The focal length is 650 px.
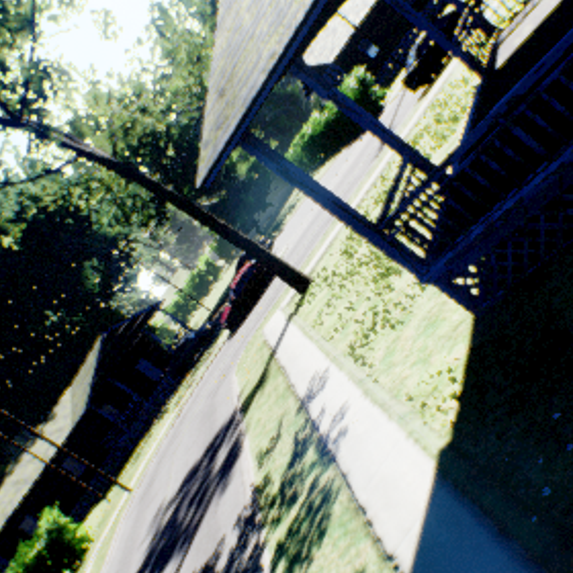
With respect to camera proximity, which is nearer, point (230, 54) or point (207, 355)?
point (230, 54)

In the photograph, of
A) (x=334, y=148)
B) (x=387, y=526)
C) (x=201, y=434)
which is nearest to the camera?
(x=387, y=526)

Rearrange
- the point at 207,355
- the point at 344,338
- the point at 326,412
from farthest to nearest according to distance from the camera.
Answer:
the point at 207,355 > the point at 344,338 > the point at 326,412

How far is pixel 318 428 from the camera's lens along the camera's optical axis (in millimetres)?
12876

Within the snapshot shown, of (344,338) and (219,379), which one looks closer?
(344,338)

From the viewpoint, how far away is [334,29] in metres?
53.4

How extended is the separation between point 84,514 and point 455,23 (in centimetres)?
4045

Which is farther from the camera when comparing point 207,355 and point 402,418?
point 207,355

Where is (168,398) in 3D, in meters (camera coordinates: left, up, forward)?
(8.64, -8.33, 48.50)

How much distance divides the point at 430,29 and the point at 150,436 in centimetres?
3287

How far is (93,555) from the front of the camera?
1196 inches

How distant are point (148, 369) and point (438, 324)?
155 feet

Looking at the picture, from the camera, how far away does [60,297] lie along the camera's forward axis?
230 feet

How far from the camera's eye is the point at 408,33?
169ft

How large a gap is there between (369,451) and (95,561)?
22.9 m

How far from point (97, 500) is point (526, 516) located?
46829 mm

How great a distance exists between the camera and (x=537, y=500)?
6079 mm

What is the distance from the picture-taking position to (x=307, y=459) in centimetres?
1225

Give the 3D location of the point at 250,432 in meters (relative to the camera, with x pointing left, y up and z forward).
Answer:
(0.96, -4.01, 17.75)

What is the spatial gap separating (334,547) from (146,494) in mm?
21209

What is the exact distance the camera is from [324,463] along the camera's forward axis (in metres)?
11.4

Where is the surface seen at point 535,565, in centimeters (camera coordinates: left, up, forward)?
(-211, -238, 544)

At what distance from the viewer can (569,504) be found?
18.6 feet
